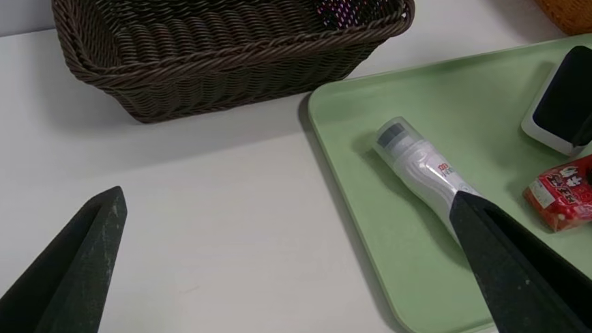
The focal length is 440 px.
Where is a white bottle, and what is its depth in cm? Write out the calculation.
Position in the image: (408, 152)
Edge pixels: (412, 190), (446, 159)
Apparent size = √((446 − 412)² + (190 − 159)²) = 46 px
True size ≈ 3.8 cm
Distance = focal length × true size ÷ apparent size = 440 × 3.8 ÷ 46 = 36.3 cm
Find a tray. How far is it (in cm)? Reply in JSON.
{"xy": [462, 97], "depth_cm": 45.9}
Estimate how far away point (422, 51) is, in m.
0.495
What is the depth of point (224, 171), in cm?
41.2
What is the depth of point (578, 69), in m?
0.442
